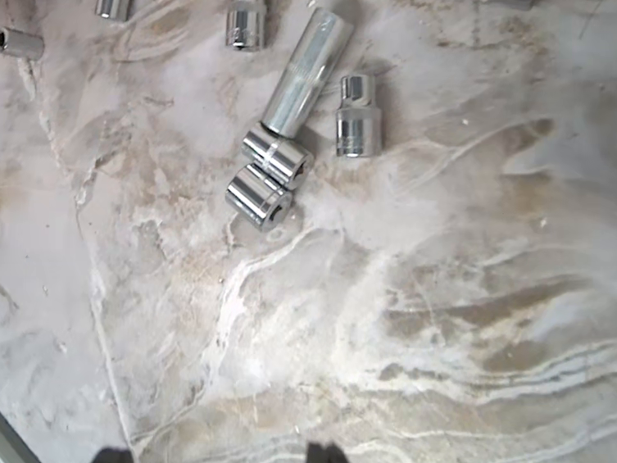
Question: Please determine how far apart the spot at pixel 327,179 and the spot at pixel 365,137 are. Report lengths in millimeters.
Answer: around 28 millimeters

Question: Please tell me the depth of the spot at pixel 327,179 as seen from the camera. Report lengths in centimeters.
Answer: around 22.9 centimeters

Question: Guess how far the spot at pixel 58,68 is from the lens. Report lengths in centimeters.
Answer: around 28.1 centimeters

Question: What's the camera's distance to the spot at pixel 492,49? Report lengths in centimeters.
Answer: around 20.2 centimeters

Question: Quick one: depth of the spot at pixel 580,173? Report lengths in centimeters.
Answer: around 19.6 centimeters

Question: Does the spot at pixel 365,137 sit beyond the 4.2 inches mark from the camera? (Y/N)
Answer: Y

